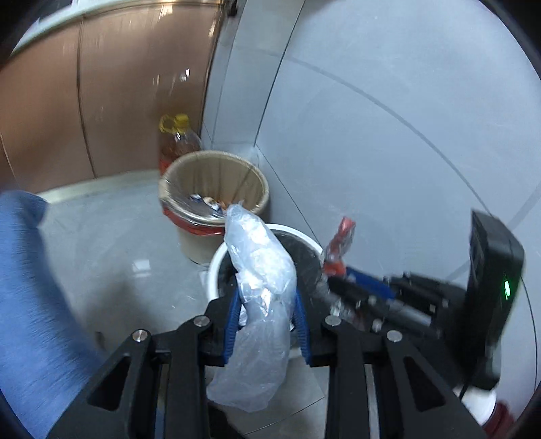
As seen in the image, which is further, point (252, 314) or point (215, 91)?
point (215, 91)

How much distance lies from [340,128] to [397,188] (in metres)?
0.152

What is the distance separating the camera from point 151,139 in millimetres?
613

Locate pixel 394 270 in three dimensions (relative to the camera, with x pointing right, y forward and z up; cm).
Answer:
(20.0, 27.9, -6.8)

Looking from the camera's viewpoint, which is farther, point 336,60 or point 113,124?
point 113,124

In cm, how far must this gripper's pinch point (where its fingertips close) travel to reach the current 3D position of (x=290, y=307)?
3.1

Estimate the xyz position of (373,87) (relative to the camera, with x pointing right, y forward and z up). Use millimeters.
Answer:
(165, 240, 220)

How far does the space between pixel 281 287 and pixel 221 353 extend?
48 millimetres

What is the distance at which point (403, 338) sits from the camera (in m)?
0.060

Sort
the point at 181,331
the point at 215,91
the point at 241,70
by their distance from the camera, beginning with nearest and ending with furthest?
the point at 181,331, the point at 241,70, the point at 215,91

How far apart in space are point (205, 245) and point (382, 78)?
532 millimetres

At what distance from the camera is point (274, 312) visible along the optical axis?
9.7 cm

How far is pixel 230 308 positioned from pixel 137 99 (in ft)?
2.313

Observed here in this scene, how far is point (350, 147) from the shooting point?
1.045ft

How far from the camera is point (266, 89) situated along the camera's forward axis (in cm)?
48.2

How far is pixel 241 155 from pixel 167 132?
0.252m

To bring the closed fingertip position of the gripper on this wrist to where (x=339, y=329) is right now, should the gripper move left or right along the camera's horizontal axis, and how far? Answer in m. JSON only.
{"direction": "right", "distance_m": 0.029}

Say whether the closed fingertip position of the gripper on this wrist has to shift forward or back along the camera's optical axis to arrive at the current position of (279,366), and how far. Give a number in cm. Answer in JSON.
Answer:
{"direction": "back", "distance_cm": 3.8}

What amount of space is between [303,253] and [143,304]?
0.478 metres

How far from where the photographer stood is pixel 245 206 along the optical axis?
2.102ft

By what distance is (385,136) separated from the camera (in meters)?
0.252

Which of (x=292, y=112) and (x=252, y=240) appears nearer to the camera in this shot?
(x=252, y=240)

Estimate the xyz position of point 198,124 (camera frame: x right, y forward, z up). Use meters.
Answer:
(-0.248, 0.652, 0.371)

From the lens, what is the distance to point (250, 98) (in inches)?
19.28

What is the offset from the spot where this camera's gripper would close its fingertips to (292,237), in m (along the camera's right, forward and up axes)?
(0.049, 0.279, 0.015)

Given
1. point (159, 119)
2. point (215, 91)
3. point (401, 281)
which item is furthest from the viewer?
point (159, 119)

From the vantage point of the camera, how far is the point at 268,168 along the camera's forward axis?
58.0 cm
